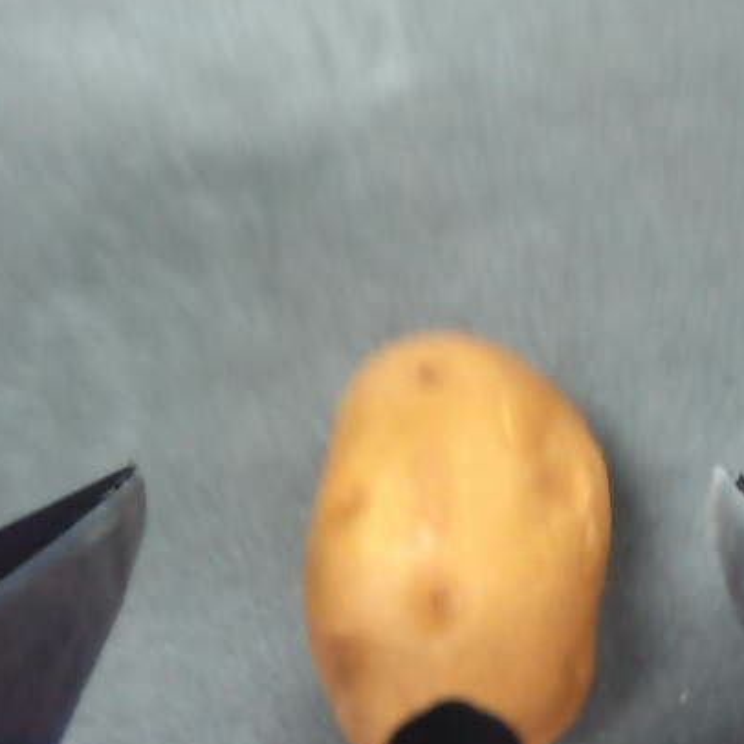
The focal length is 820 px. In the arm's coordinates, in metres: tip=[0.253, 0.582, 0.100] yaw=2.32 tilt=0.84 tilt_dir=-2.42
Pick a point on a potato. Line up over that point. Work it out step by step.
Potato: at (459, 543)
Going straight down, the gripper lands at: (437, 520)
Offset right in the picture ≈ 0.004 m
Offset up in the picture ≈ -0.004 m
Picture right, in the arm's axes = (cos(yaw), sin(yaw)) = (cos(2.32), sin(2.32)) = (-0.681, 0.732)
Picture up, in the arm's axes = (-sin(yaw), cos(yaw)) = (-0.732, -0.681)
Move = offset right * picture right + offset up * picture up = 0.004 * (-0.681, 0.732) + (-0.004) * (-0.732, -0.681) = (0.000, 0.006) m
Target = tip + move = (0.253, 0.582) + (0.000, 0.006) = (0.253, 0.588) m
Distance to move = sqrt(0.000^2 + 0.006^2) = 0.006 m
Lined up before moving (within 0.02 m)? 0.006 < 0.02, so yes
